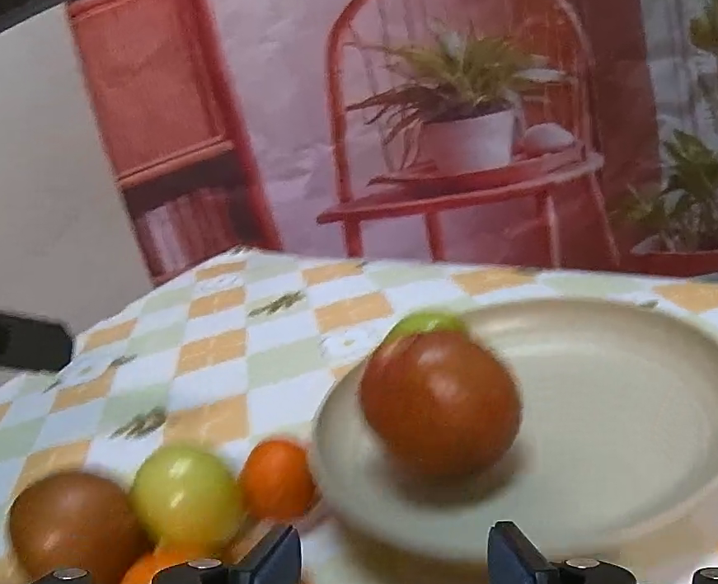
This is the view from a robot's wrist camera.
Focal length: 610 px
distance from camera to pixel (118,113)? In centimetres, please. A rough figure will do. 83
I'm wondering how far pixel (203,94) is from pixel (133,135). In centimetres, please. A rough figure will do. 12
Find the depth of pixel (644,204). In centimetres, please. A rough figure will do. 96
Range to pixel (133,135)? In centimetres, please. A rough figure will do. 84
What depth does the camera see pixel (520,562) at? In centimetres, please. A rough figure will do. 10
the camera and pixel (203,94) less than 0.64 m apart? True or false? False
